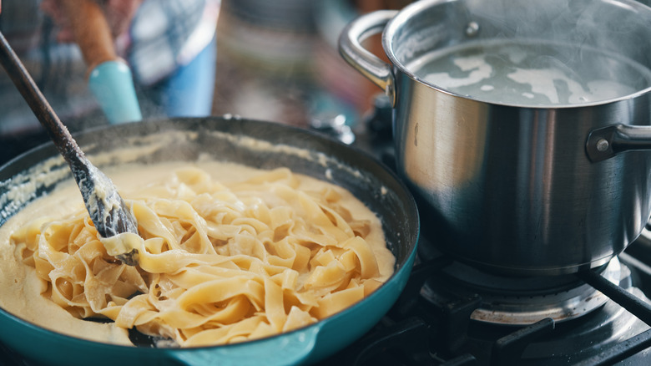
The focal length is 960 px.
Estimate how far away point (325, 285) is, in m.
0.616
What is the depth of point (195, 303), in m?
0.591
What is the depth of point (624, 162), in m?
0.571
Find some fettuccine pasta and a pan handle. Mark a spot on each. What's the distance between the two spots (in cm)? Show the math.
Fettuccine pasta: pixel (214, 257), depth: about 62.7 cm
Pan handle: pixel (363, 54), depth: about 64.6 cm
Difference across the image: about 16.6 cm
Depth difference = 64.6 - 62.7 = 1.9 cm
Distance = sqrt(difference across the image^2 + depth difference^2) = sqrt(16.6^2 + 1.9^2) = 16.7 cm
